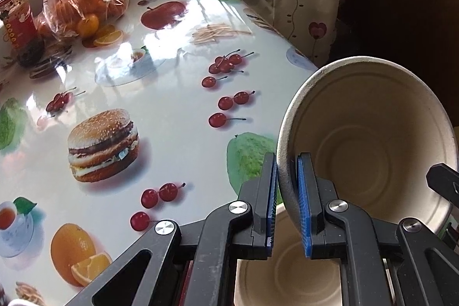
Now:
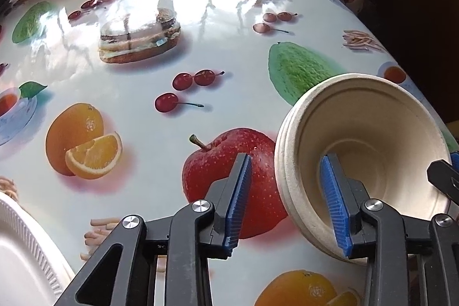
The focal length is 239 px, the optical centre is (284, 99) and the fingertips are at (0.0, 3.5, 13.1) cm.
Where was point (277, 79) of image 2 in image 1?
[236, 183]
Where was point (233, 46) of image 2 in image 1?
[191, 147]
